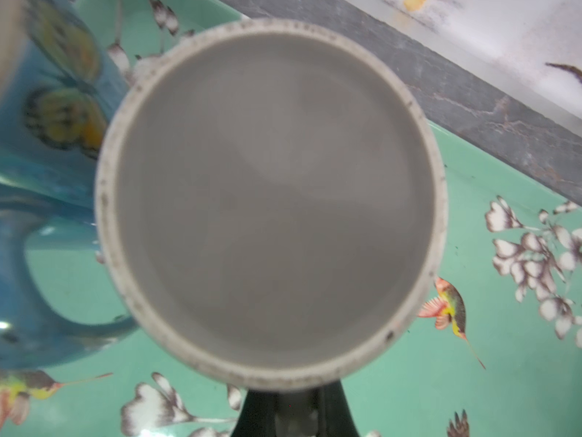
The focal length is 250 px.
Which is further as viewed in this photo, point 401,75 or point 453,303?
point 401,75

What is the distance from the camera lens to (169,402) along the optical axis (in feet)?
0.475

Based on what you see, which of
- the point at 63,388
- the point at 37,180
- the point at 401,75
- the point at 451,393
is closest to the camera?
the point at 37,180

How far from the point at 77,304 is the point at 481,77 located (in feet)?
1.175

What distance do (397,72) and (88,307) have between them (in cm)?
26.4

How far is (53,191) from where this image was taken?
69 millimetres

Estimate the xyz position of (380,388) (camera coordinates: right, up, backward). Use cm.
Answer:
(6.0, -10.5, -16.2)

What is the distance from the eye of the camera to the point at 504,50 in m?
0.225

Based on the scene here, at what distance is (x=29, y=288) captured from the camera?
0.200ft

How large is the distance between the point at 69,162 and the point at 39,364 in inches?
2.01

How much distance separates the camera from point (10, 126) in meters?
0.053

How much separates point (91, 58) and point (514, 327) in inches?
10.99

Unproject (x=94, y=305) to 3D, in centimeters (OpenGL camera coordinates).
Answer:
(-11.3, -4.7, -14.5)

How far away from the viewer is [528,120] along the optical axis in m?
0.212

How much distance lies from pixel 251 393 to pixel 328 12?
0.794 ft

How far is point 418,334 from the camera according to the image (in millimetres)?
170

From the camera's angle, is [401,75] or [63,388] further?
[401,75]

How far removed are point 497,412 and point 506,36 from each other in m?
0.292

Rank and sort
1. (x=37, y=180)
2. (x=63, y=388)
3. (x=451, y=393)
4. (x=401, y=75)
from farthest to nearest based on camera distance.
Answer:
(x=401, y=75)
(x=451, y=393)
(x=63, y=388)
(x=37, y=180)

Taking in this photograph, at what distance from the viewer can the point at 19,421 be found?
136 millimetres

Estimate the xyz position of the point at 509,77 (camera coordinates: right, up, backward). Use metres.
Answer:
(0.218, 0.132, -0.236)

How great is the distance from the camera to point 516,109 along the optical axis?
0.694 ft
